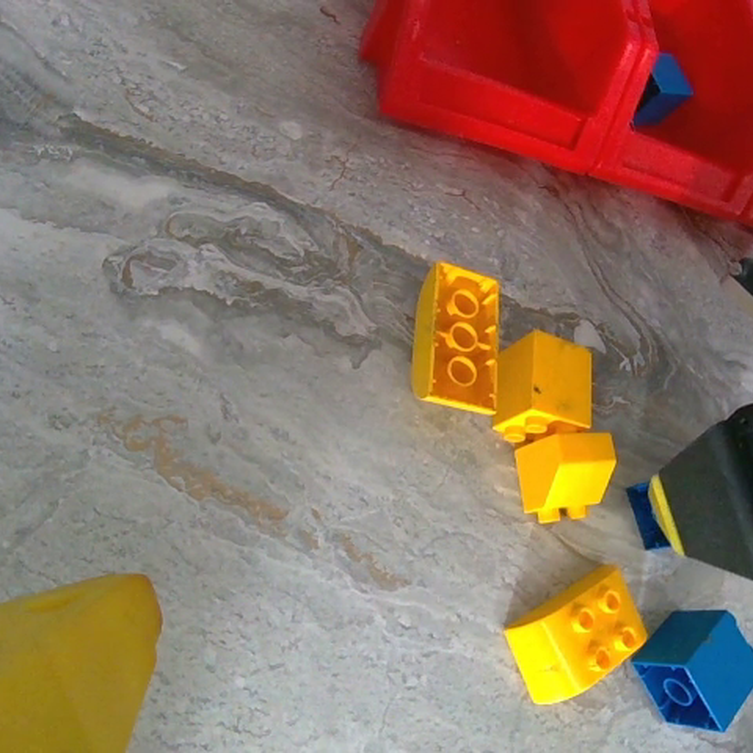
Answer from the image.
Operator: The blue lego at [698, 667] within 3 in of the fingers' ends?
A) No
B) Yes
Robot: A
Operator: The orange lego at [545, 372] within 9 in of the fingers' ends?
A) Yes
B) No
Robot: A
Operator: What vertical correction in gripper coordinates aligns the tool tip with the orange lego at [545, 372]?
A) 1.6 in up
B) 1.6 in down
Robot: B
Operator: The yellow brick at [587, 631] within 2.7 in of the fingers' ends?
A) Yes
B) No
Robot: B
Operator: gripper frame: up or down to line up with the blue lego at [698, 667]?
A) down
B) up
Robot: A
